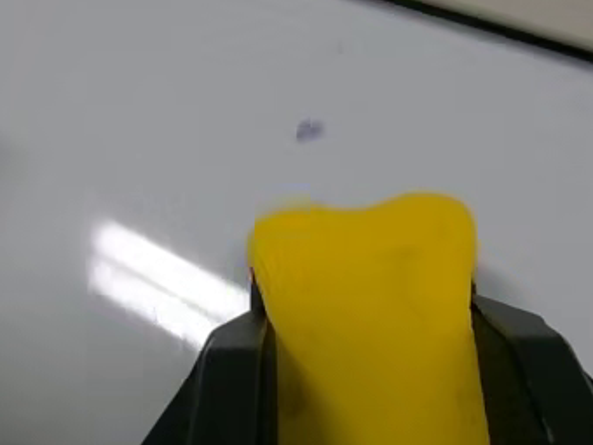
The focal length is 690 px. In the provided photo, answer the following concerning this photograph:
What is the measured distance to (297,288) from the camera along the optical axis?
99 millimetres

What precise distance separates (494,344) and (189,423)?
0.130 feet

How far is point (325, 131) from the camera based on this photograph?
14.3cm

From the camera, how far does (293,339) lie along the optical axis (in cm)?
9.4

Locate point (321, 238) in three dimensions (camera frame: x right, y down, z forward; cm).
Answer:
(0.4, 0.2, 10.4)

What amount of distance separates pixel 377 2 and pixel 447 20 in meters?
0.016

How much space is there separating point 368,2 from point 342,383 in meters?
0.096

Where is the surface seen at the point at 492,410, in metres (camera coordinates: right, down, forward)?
(0.025, 0.024, 0.086)

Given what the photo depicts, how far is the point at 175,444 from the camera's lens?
71 millimetres

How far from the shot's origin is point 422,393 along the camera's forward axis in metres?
0.089

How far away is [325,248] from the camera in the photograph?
10.3cm

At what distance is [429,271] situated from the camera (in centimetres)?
9.9

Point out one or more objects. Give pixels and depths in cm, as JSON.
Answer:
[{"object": "eraser", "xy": [382, 424], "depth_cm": 8.7}]

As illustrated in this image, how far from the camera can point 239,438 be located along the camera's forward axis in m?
0.067

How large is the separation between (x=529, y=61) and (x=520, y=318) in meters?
0.069
